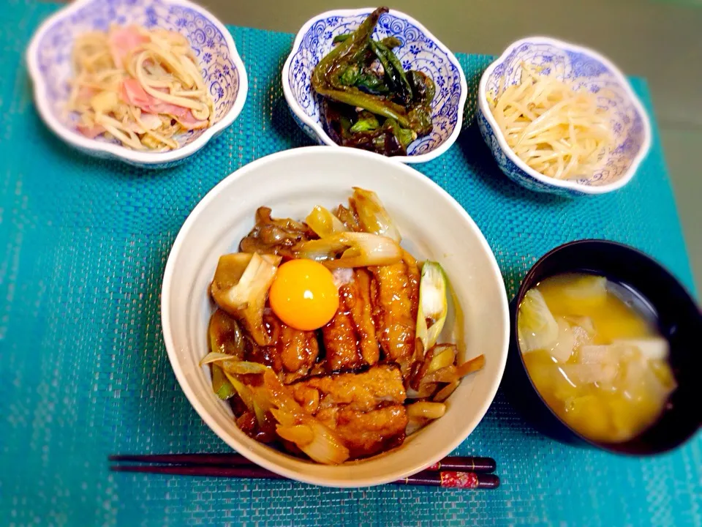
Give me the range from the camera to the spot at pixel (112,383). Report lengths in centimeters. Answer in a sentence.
The spot at pixel (112,383) lies at roughly 29.3 centimeters from the camera.
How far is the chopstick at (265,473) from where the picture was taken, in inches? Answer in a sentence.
The chopstick at (265,473) sits 11.2 inches from the camera.
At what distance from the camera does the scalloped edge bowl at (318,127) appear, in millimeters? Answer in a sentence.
The scalloped edge bowl at (318,127) has a depth from the camera of 330 millimeters.
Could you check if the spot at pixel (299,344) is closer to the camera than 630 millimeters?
Yep.
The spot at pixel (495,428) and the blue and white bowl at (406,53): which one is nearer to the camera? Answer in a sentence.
Measured from the camera, the closer of the spot at pixel (495,428) and the blue and white bowl at (406,53) is the spot at pixel (495,428).
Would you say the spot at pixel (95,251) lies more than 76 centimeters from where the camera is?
Nope.
